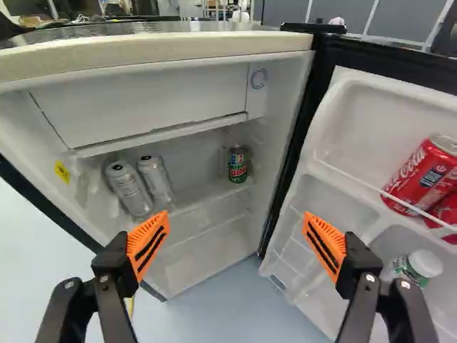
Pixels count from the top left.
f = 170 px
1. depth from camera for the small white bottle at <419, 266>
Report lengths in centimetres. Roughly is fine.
About 25 centimetres
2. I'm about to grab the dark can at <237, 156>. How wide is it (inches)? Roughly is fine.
About 2 inches
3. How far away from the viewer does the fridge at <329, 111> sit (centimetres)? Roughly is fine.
About 24 centimetres
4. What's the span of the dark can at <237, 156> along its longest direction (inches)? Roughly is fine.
About 5 inches
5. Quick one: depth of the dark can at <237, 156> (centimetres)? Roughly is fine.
About 50 centimetres
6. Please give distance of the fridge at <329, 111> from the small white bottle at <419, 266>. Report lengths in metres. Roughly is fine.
About 0.27 metres
